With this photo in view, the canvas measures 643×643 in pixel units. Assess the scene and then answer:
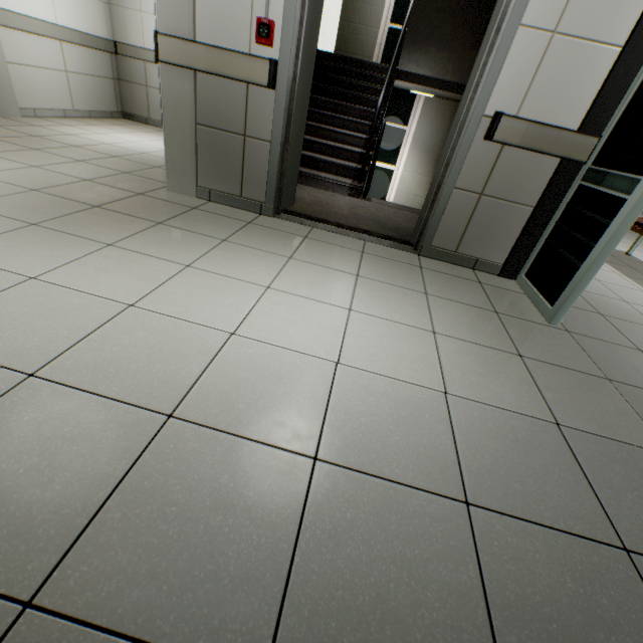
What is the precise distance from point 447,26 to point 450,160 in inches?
144

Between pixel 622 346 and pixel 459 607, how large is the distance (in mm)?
2293

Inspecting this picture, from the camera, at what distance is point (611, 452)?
1.34 metres

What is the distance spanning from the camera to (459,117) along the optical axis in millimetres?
2564

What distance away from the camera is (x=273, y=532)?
0.84 m

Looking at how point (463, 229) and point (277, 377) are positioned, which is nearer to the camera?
point (277, 377)

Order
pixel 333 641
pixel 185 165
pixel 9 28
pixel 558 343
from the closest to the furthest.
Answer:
pixel 333 641 → pixel 558 343 → pixel 185 165 → pixel 9 28

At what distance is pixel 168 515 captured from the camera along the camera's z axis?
0.83m

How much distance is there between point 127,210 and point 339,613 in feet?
9.01

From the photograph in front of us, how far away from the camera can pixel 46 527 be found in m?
0.76

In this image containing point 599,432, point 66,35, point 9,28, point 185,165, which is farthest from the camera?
point 66,35

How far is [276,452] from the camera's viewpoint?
1035 mm

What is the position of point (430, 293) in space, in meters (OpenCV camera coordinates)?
(0.78, -0.20, 2.29)

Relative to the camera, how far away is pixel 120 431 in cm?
99

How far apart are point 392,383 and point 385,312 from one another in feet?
2.00

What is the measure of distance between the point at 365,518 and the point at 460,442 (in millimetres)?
514

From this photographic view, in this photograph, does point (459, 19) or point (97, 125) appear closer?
point (459, 19)

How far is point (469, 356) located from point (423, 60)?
5.86m

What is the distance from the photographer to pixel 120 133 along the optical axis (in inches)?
193

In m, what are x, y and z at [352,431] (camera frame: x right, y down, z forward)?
(0.11, 0.40, 1.16)

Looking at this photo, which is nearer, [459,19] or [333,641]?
[333,641]

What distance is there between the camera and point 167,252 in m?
2.01

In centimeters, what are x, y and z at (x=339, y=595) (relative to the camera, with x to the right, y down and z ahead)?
(4, 65, 76)
